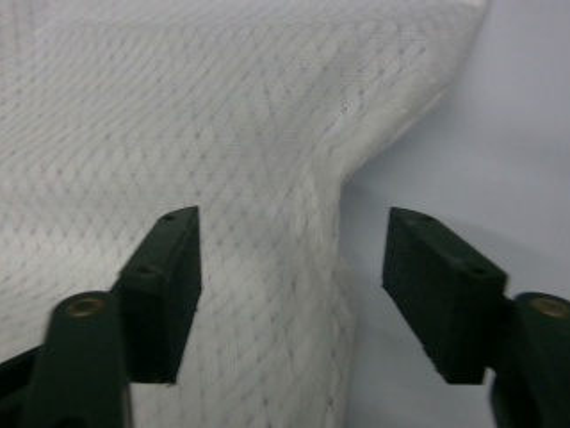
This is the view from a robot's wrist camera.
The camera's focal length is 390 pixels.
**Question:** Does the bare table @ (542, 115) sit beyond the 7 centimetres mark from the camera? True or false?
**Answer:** true

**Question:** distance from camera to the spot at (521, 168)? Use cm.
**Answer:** 15.5

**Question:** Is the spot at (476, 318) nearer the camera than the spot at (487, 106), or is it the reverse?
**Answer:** spot at (476, 318)

